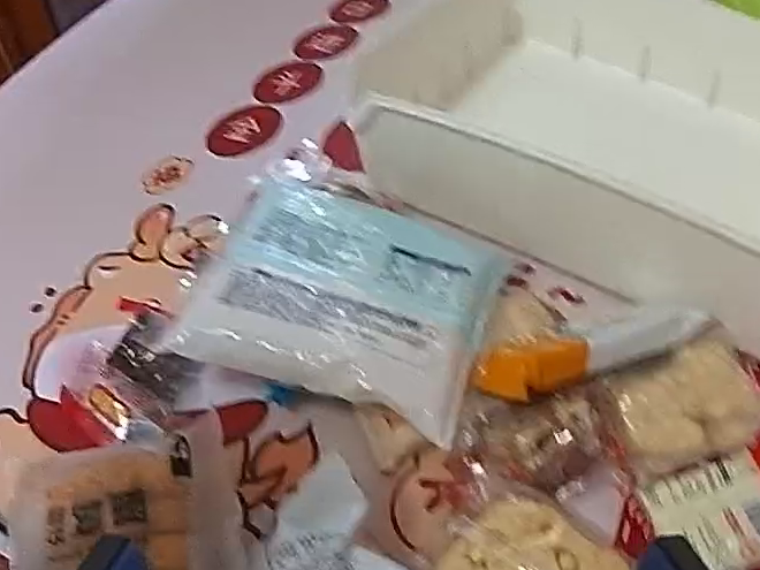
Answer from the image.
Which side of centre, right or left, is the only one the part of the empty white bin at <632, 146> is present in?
Right.
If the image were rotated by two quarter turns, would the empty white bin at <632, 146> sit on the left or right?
Left.
